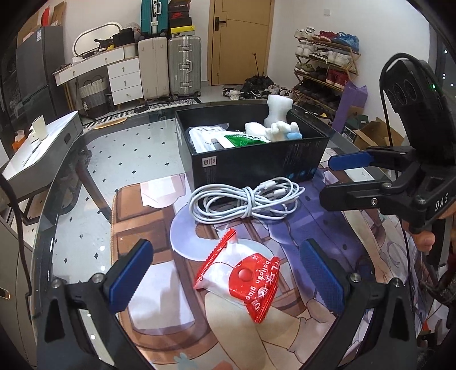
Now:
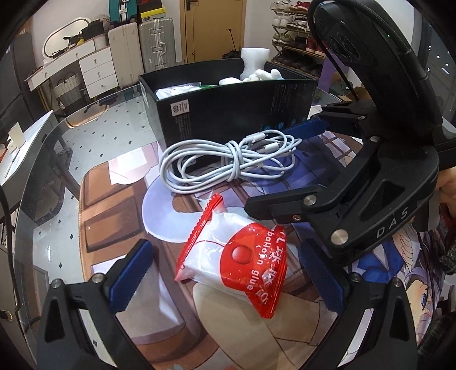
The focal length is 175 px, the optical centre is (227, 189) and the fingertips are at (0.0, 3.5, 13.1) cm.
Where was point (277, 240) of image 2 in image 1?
[272, 268]
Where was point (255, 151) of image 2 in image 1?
[265, 196]
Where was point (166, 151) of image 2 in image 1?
[195, 191]
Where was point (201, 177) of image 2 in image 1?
[221, 213]
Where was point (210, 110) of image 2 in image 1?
[233, 162]
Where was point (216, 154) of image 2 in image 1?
[234, 197]
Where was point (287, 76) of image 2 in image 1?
[303, 128]
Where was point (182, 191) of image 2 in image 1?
[204, 222]
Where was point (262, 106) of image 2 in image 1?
[277, 160]
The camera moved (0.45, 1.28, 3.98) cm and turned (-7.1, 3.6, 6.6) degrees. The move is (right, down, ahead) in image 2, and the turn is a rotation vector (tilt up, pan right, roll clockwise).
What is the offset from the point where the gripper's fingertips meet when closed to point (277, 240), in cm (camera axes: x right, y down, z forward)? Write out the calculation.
Match in image 1: (272, 268)
Lens distortion: too large to triangulate
Depth by eye ≈ 9.6 cm
Right of the camera ≈ 2.9 cm
Down from the camera ≈ 3.0 cm
From the fingertips = (right, down, depth) − fingertips = (2.9, 3.0, 9.6) − (0.0, 3.5, 13.1) = (2.9, -0.5, -3.5) cm
Between the fingers? maybe
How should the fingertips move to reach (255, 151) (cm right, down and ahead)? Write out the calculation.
Match in image 1: (265, 196)
Lens distortion: small
With the camera's turn undone = (265, 196) rotated by (7.1, -3.6, -6.6) degrees = (253, 171)
Disparity in y = 171 − 151 = 20 px
Pixels from centre = 171 − 189 = -18 px
Depth = (focal length × move down − pixels from centre × move ahead) / disparity = (175 × 1.28 − (-18) × 3.98) / 20 = (224 − (-71.64)) / 20 = 295.64 / 20 = 14.8 cm
Right of the camera = (x − centre x) × depth / focal length = (255 − 227) × 14.8 / 175 = 2.4 cm
Down from the camera = (y − centre y) × depth / focal length = (151 − 189) × 14.8 / 175 = -3.2 cm
From the fingertips = (right, down, depth) − fingertips = (2.4, -3.2, 14.8) − (0.0, 3.5, 13.1) = (2.4, -6.7, 1.7) cm
Between the fingers? no
